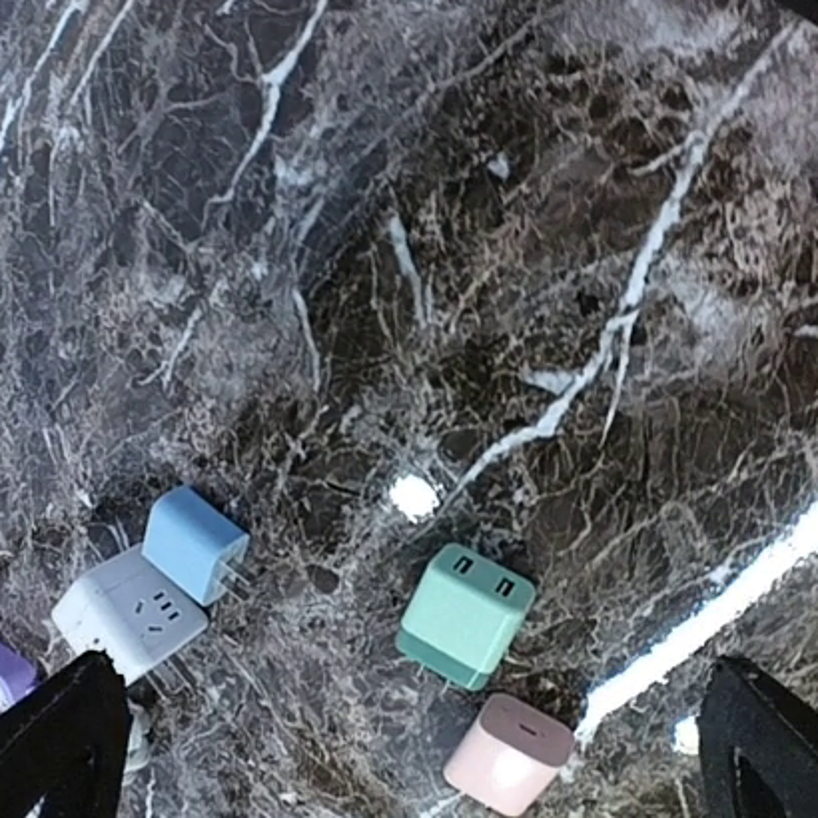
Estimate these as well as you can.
Prompt: Were this image turned on its side counterclockwise, would the white cube adapter @ (124, 609) be shown above or below the green adapter @ (465, 613)?
Response: Below

Prompt: Should an alarm that triggers when the white cube adapter @ (124, 609) is left of the gripper in the camera view stay silent?
Response: No

